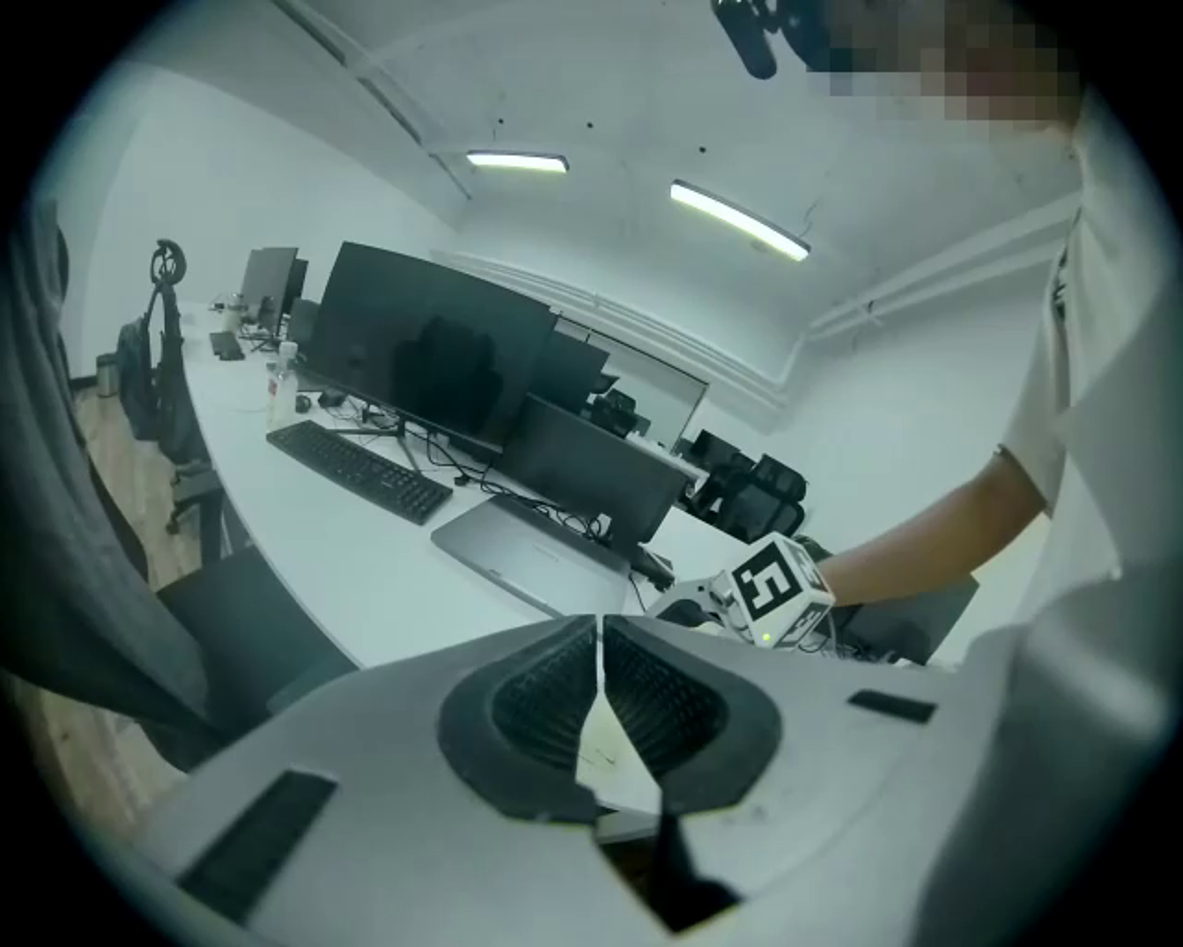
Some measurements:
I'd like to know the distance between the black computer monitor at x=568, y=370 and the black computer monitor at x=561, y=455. 30.7 cm.
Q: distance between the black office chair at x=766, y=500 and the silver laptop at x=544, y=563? 138.0 cm.
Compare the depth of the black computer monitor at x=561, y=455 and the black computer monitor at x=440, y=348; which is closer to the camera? The black computer monitor at x=440, y=348.
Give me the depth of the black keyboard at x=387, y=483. 49.3 cm.
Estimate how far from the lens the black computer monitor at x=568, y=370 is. 86.2 cm.
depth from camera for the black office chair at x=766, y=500 140.3 cm.
